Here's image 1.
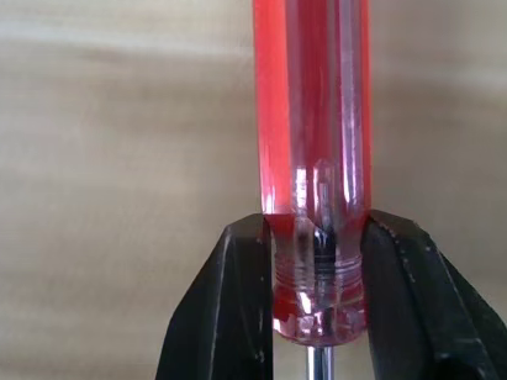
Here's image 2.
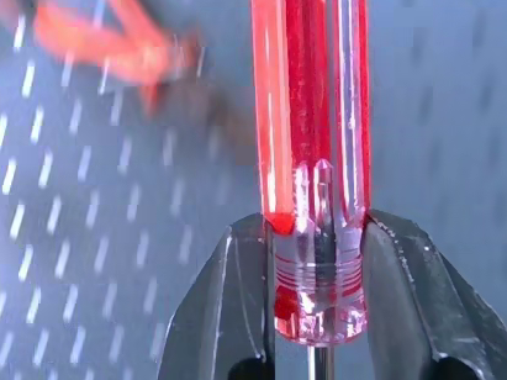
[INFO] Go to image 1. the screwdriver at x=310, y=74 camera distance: 9cm.
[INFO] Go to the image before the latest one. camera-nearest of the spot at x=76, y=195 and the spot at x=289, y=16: The spot at x=289, y=16.
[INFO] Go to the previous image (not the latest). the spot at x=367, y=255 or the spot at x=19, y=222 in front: The spot at x=367, y=255.
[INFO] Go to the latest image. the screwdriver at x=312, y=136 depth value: 10cm.
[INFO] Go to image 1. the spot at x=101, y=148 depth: 12cm.
